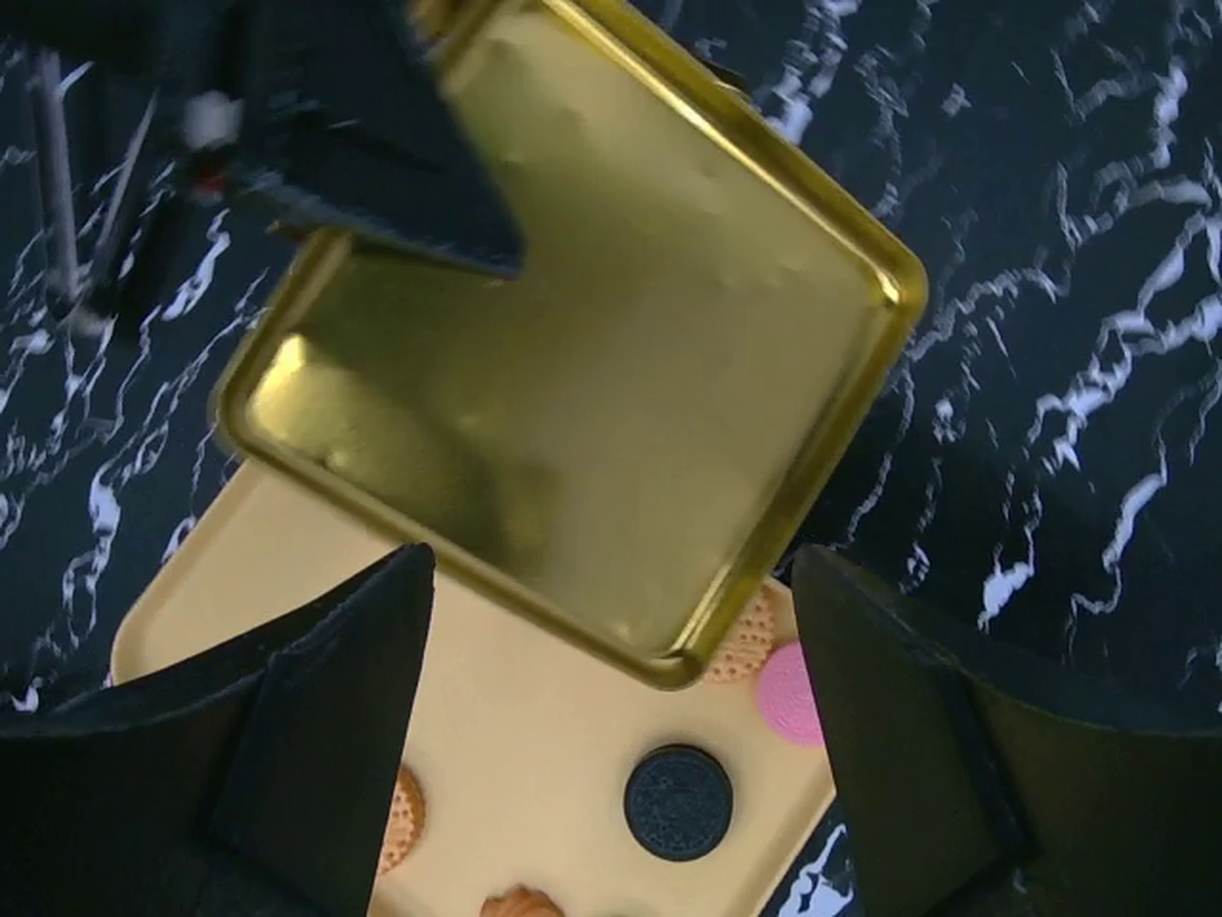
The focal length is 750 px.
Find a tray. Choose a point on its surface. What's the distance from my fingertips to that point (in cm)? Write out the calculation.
Where the fingertips would meet: at (609, 564), depth ≈ 14.9 cm
Tray: at (608, 430), depth ≈ 24.1 cm
Forward = object depth - fingertip depth = 24.1 - 14.9 = 9.2 cm
Right of the fingertips ≈ -0.2 cm
Down from the fingertips ≈ -3.1 cm
Straight-line distance = √(forward² + right² + down²) = √(9.2² + (-0.2)² + (-3.1)²) = 9.7 cm
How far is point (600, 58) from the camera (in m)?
0.233
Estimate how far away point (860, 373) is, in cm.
26.3
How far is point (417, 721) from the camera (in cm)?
34.0
